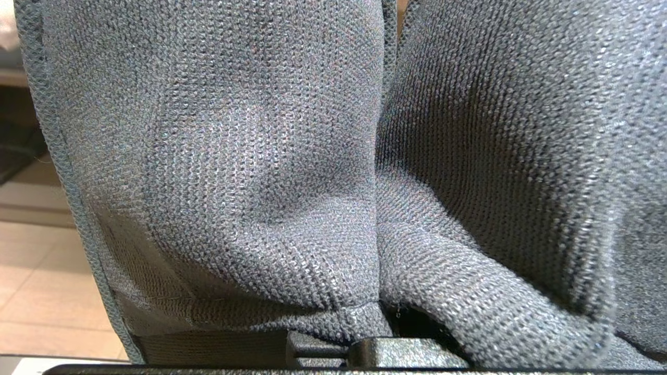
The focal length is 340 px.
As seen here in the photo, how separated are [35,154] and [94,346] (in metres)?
0.600

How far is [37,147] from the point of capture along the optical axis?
94.3 centimetres

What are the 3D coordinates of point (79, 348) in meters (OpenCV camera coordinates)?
(-0.517, 0.327, 0.673)

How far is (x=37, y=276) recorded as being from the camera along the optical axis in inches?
30.58

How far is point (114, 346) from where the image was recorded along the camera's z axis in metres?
0.682

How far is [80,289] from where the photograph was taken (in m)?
0.761

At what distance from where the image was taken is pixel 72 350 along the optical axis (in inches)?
26.34

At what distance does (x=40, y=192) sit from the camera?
86.4 centimetres

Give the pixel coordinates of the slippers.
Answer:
[235,157]

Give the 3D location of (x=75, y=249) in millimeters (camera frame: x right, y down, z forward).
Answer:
(-655, 157, 838)

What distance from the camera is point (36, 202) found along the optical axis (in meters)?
0.842

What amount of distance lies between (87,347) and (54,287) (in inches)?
7.38

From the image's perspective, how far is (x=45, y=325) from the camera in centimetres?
70.0
